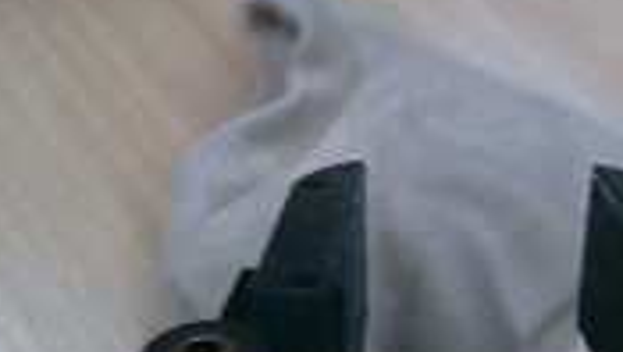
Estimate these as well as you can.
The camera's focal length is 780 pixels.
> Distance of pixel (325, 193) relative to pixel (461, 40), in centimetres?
Around 9.0 cm
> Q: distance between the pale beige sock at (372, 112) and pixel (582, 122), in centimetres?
Around 4.3 cm
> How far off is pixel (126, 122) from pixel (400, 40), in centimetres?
Around 6.0 cm
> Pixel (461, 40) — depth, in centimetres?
Around 17.0 cm
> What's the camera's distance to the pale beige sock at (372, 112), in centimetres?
Around 15.4 cm
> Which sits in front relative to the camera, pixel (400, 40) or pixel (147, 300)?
Pixel (147, 300)
